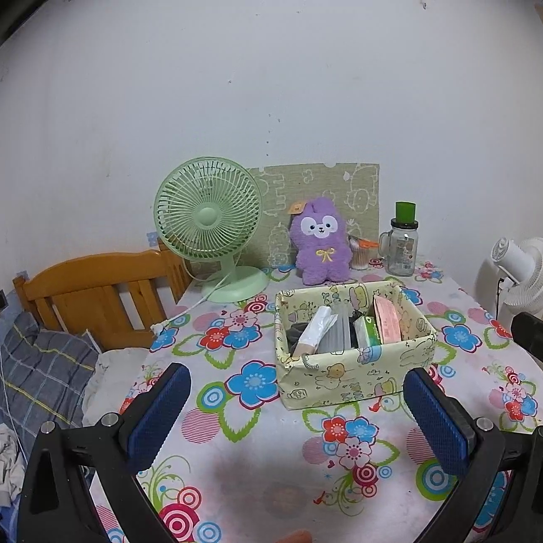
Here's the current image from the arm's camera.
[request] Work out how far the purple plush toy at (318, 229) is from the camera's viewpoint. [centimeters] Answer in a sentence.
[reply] From the viewpoint of this photo, the purple plush toy at (318, 229) is 61.1 cm away.
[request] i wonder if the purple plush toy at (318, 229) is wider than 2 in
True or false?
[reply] True
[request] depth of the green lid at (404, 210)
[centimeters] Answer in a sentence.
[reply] The range from the camera to the green lid at (404, 210) is 56.3 cm.
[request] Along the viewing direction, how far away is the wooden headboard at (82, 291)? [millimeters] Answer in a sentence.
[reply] The camera sees the wooden headboard at (82, 291) at a depth of 690 mm.
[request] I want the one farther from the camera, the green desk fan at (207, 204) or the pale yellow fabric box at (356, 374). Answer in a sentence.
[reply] Of the green desk fan at (207, 204) and the pale yellow fabric box at (356, 374), the one with the larger depth is the green desk fan.
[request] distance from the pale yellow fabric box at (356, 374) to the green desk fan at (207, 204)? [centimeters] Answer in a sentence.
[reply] The straight-line distance between the pale yellow fabric box at (356, 374) and the green desk fan at (207, 204) is 37.8 cm.
